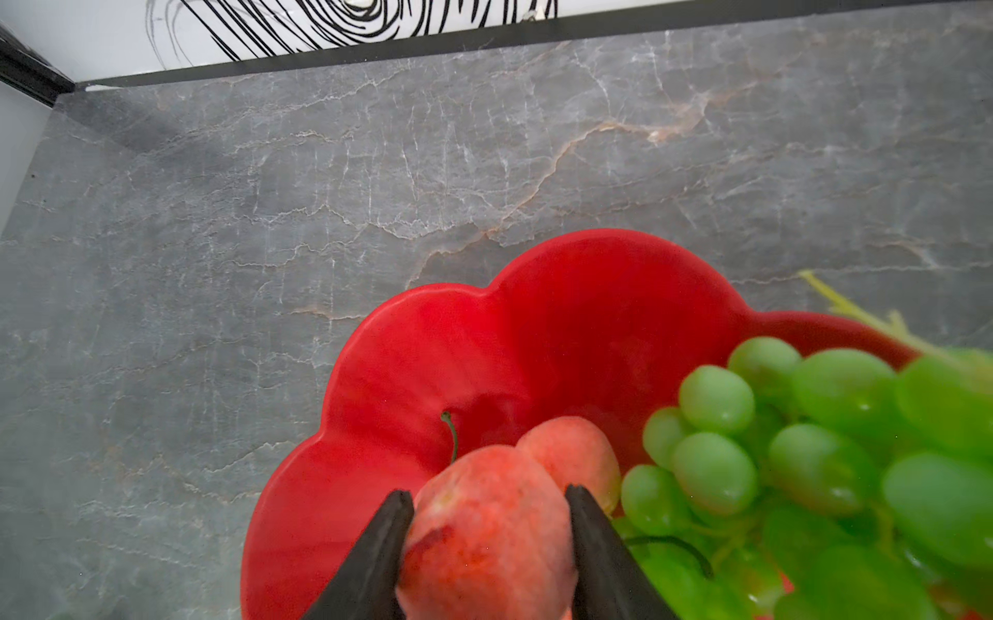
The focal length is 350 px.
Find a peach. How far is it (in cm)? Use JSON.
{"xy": [487, 564], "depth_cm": 6.8}
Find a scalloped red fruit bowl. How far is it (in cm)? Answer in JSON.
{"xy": [598, 319], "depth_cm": 14.1}
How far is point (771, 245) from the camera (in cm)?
15.5
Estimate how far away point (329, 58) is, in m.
0.279
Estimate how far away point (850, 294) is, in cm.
14.3
